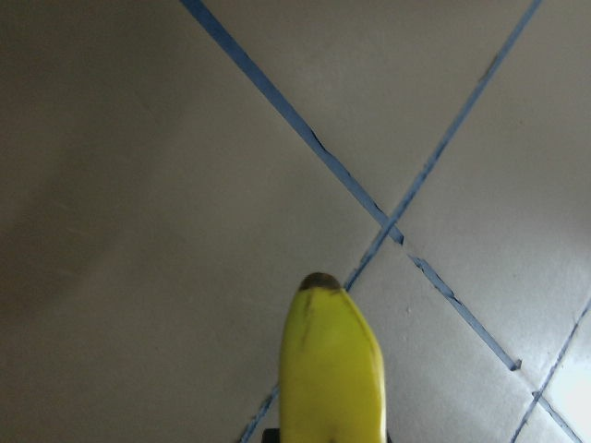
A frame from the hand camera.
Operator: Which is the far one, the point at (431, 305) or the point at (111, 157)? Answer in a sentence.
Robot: Between the point at (431, 305) and the point at (111, 157), the greater distance from the camera belongs to the point at (431, 305).
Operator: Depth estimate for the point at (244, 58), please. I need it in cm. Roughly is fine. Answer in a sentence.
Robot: The point at (244, 58) has a depth from the camera of 28cm.
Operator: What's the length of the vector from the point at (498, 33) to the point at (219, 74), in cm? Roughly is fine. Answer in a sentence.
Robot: The direct distance between the point at (498, 33) and the point at (219, 74) works out to 28cm.
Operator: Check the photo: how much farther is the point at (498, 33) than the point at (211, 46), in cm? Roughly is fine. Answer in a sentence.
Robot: The additional distance from the camera to the point at (498, 33), beyond the point at (211, 46), is 13cm.
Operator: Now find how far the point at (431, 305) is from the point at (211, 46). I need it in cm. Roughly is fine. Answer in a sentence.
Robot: The point at (431, 305) lies at a distance from the point at (211, 46) of about 31cm.
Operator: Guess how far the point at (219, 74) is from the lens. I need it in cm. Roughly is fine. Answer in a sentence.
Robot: The range from the camera to the point at (219, 74) is 27cm.
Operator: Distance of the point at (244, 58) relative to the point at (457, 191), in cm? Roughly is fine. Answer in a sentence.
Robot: The actual distance between the point at (457, 191) and the point at (244, 58) is close to 24cm.
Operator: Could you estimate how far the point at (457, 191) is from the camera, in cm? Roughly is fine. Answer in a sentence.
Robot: The distance between the lens and the point at (457, 191) is 41cm.
